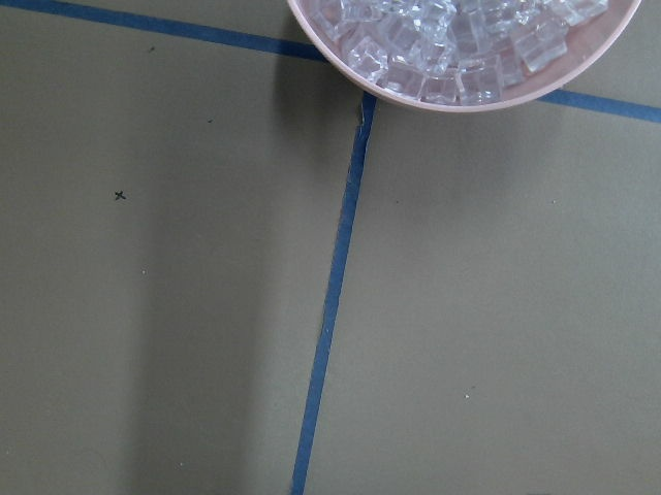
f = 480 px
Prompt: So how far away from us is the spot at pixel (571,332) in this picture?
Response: 355 millimeters

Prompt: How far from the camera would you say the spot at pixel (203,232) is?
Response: 351 millimeters

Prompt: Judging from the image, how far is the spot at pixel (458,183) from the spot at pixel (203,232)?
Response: 189 millimeters

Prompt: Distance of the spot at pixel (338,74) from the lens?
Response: 344 millimeters

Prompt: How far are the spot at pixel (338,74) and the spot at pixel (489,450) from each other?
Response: 302 millimeters

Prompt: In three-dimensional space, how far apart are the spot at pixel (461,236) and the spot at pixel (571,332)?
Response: 110 millimeters

